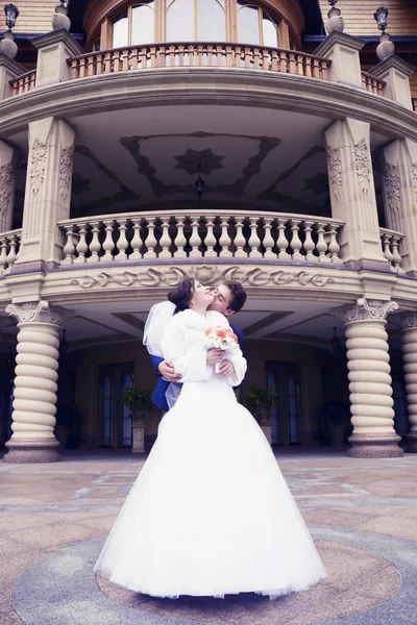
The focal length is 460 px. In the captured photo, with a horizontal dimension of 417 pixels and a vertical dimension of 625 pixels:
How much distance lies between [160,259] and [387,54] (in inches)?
321

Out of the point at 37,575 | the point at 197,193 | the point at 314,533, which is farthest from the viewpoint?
the point at 197,193

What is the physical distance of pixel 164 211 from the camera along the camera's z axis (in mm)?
9492

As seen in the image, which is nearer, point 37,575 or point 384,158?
point 37,575

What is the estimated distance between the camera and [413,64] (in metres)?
14.4

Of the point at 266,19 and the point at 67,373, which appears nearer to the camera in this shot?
the point at 266,19

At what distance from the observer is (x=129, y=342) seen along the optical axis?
1359 centimetres

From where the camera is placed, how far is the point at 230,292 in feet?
9.79

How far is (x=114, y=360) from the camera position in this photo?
1388 centimetres

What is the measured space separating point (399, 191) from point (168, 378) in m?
10.0

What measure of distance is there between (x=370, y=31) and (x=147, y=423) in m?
14.1

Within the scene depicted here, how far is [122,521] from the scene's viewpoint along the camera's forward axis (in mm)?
2596

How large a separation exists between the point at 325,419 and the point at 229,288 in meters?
12.4

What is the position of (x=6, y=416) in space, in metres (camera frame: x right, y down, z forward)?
(-6.69, 3.44, 15.41)

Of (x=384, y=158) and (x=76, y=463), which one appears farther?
(x=384, y=158)

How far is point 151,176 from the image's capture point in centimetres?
1302

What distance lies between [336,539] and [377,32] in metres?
16.3

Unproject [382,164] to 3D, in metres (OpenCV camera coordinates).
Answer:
(4.31, -3.69, 11.54)

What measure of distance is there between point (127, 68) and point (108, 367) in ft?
26.8

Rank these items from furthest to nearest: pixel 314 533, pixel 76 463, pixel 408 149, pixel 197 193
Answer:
pixel 197 193
pixel 408 149
pixel 76 463
pixel 314 533

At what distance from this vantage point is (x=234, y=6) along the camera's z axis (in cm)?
1180

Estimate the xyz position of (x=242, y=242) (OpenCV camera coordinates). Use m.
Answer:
(0.68, -1.41, 9.34)

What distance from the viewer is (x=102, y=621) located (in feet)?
6.70
